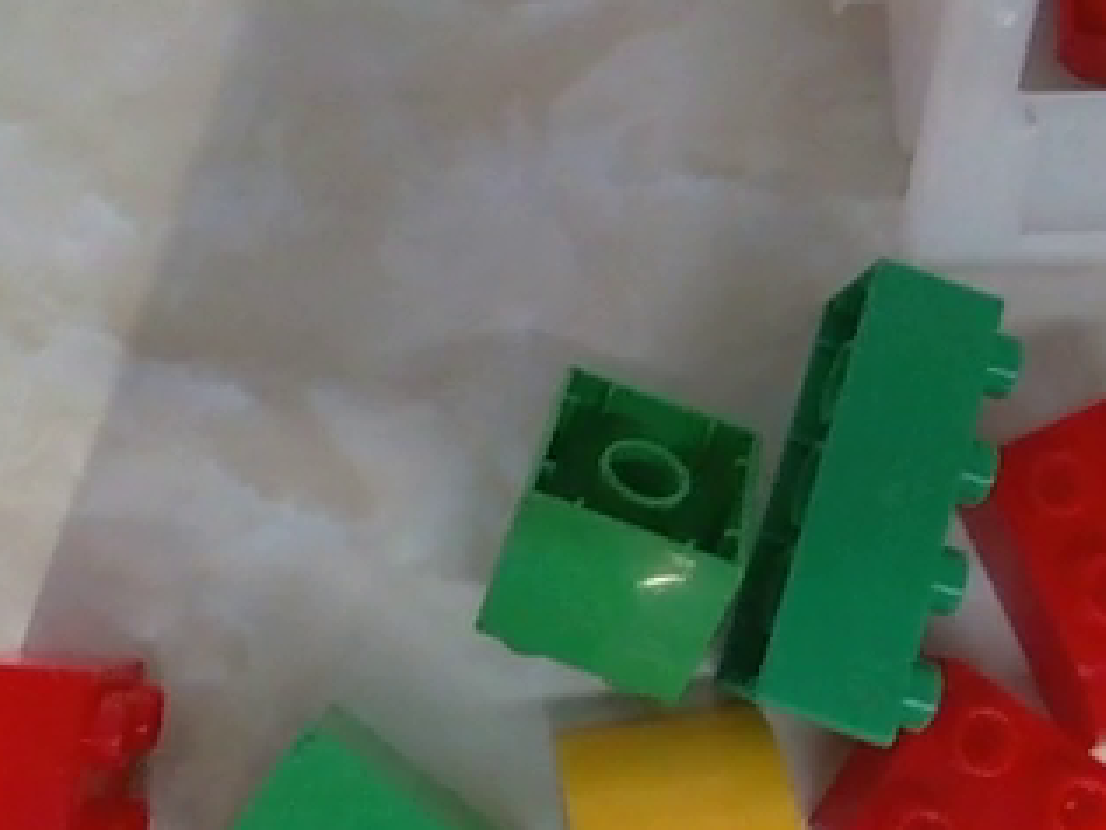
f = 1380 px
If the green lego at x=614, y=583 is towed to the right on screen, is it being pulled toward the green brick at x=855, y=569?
yes
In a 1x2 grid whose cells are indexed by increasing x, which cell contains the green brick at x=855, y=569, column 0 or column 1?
column 1
